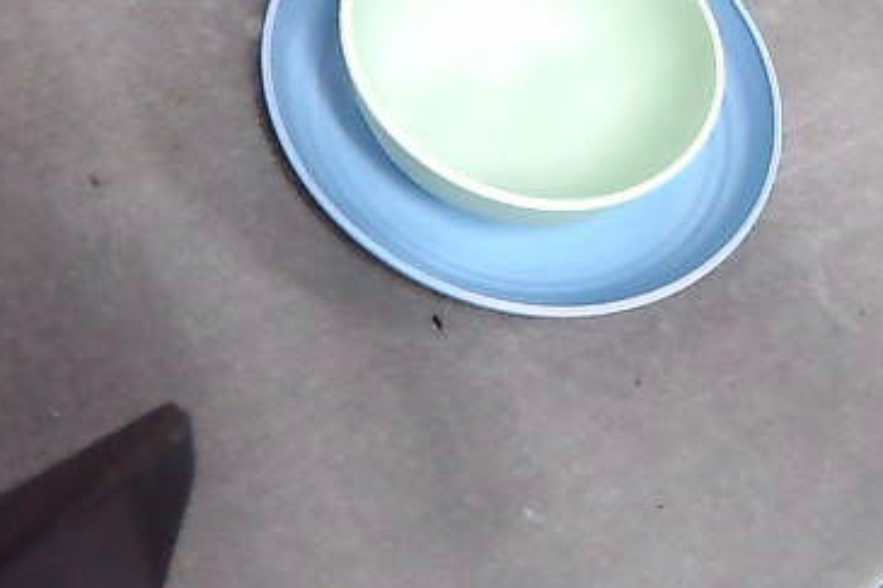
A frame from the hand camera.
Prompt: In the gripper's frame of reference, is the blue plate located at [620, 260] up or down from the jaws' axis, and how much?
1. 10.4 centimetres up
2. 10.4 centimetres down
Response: 2.

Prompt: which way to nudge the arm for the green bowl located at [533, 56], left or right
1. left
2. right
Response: 1.

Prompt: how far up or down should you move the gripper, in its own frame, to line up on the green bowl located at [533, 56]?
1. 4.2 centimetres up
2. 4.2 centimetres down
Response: 2.

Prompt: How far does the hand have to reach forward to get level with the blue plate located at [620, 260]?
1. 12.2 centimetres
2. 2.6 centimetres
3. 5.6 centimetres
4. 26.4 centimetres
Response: 4.

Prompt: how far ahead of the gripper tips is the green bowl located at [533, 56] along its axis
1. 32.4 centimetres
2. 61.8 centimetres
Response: 1.

